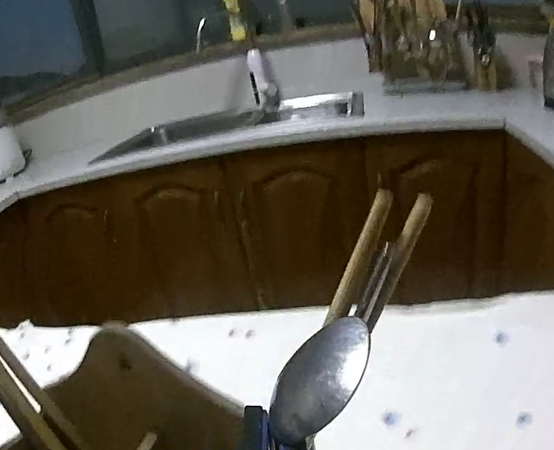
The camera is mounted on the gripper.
What's the z-distance of the metal spoon at (320,381) from the camera? Use m.
Answer:
0.10
Compute the norm of the vector from the metal spoon at (320,381) to the white dotted cloth at (546,422). Use m.
Answer:
0.27
I need the depth offset of point (309,6) relative to point (354,428), please. Use m.
Answer:
1.28
Give me the direct distance from point (309,6) to point (344,23). Use m.
Answer:
0.16
What's the range from the camera to the white dotted cloth at (546,422)? Use m.
Answer:
0.27
how far away is point (354,428) from point (60,95)
Use m.
Answer:
1.86
